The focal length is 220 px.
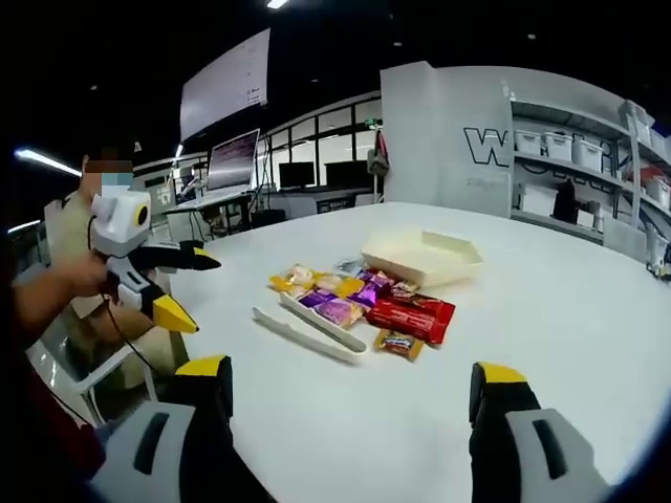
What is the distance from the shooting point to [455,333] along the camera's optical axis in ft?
0.676

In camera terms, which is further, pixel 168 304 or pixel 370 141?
pixel 370 141

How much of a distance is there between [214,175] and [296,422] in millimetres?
1021

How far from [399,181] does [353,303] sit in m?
2.712

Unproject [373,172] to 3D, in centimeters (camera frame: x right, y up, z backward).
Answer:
(31.7, 115.6, -264.7)

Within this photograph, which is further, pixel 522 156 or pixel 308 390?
pixel 522 156

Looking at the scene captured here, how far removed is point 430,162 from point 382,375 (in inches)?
108.03

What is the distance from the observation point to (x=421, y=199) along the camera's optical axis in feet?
8.459

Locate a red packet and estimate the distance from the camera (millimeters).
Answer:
(411, 315), 220 millimeters

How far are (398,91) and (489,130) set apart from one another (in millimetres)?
1250

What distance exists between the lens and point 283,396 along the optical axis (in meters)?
0.145

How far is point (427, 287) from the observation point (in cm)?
30.1

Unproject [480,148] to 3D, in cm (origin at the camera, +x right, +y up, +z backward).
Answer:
(156.4, 136.3, -202.8)

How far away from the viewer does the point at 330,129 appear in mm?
3781

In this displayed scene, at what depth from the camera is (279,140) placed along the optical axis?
462.6 cm

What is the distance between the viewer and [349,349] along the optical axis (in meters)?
0.200

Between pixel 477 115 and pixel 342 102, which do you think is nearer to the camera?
pixel 477 115

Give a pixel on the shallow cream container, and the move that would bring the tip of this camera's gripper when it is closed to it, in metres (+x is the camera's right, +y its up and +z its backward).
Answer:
[421,255], offset (0.129, 0.070, -0.281)

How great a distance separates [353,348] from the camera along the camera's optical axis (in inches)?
7.76
